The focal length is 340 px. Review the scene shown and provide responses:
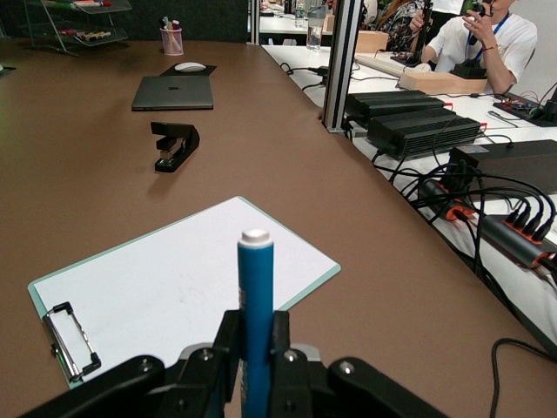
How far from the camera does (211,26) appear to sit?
68.44 inches

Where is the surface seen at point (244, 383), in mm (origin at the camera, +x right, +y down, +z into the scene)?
(-17, 83, 161)

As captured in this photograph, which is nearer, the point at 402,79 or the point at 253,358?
the point at 253,358

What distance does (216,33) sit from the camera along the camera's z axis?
1765 mm

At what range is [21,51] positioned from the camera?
1352mm

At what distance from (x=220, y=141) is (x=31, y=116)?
479mm

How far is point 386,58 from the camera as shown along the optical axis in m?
1.713

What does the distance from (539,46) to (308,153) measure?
1415 mm

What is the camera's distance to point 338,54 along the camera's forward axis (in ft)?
2.402

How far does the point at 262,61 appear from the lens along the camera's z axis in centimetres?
146.1

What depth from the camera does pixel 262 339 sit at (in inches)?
5.94

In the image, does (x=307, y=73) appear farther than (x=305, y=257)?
Yes

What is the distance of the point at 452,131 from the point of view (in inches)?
29.86

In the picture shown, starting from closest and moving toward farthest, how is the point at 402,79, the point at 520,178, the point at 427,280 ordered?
1. the point at 427,280
2. the point at 520,178
3. the point at 402,79

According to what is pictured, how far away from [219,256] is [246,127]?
0.458 metres

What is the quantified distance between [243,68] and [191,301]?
3.824ft

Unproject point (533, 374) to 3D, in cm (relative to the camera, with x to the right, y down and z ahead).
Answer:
(25.1, 16.2, 33.2)
